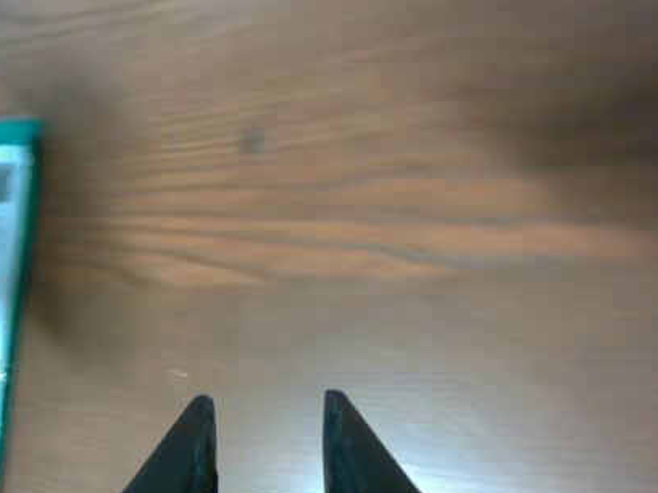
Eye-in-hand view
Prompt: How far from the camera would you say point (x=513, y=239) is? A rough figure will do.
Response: 26 centimetres

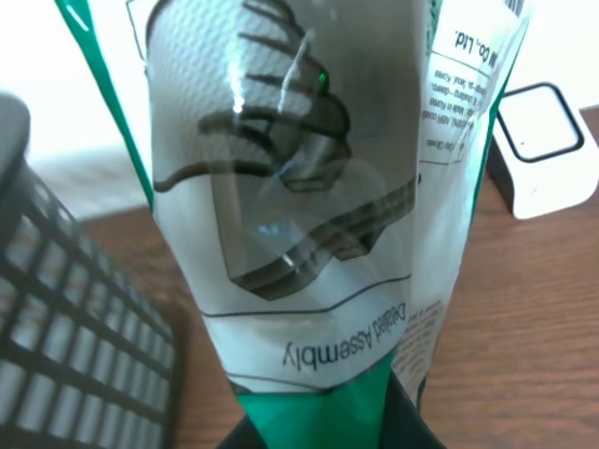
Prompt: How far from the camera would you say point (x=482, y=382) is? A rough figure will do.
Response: 34 centimetres

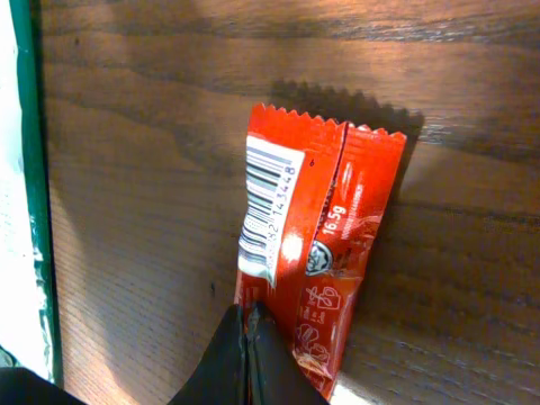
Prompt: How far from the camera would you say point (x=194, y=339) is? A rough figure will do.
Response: 12 centimetres

